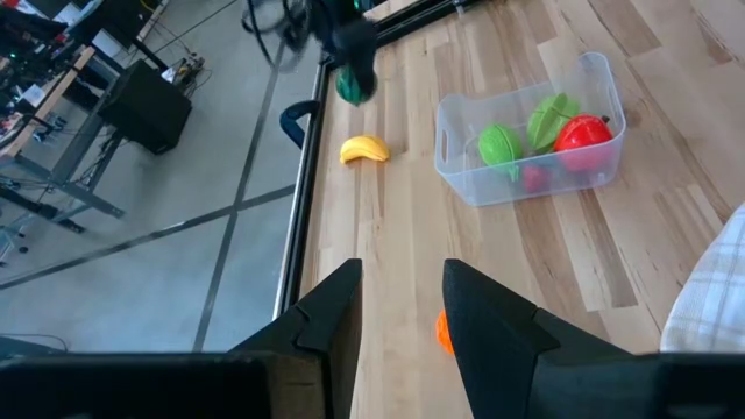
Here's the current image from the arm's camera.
For the fingertips to meet the orange toy at (438, 327), what sideways, vertical and forward/back shift is required in inches? Round it. right: 2 / down: 8 / forward: 10
